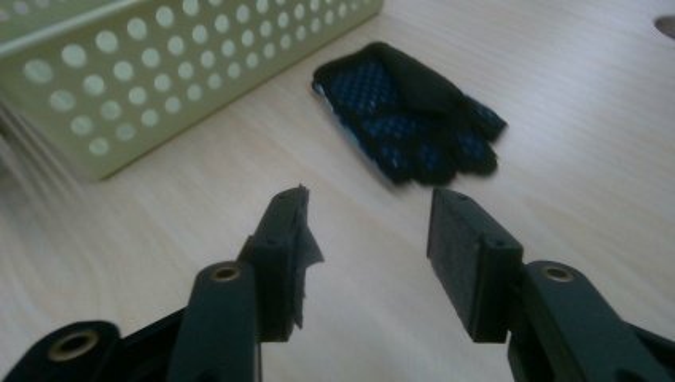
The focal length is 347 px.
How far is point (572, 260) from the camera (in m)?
0.169
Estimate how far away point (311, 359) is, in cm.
14.4
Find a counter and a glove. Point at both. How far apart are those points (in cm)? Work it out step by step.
Counter: at (575, 119), depth ≈ 22.7 cm
Glove: at (410, 112), depth ≈ 22.0 cm
Gap across the image ≈ 11.2 cm
Depth gap = 22.7 − 22.0 = 0.7 cm
Straight-line distance = √(gap across the image² + depth gap²) = √(11.2² + 0.7²) = 11.2 cm
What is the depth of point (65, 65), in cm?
15.1
